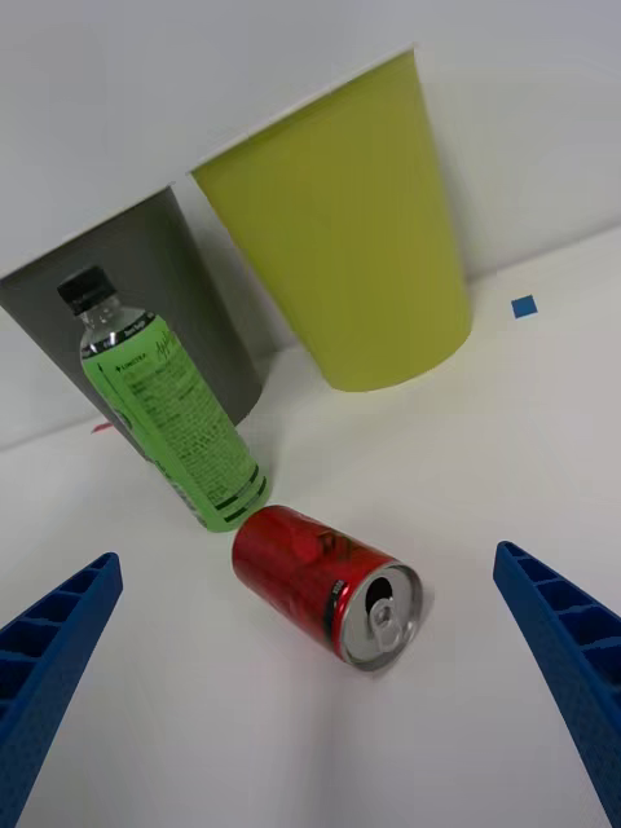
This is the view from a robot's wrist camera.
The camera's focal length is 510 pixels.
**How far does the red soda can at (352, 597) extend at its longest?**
Estimated 11.0cm.

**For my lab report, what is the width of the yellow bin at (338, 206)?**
That'd be about 16.3cm.

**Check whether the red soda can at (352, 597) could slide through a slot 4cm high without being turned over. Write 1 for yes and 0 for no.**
0

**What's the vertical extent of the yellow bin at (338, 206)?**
Its top is 22.3cm up.

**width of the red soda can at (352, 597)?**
It's about 4.9cm across.

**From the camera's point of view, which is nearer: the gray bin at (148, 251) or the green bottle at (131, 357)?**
The green bottle sits closer.

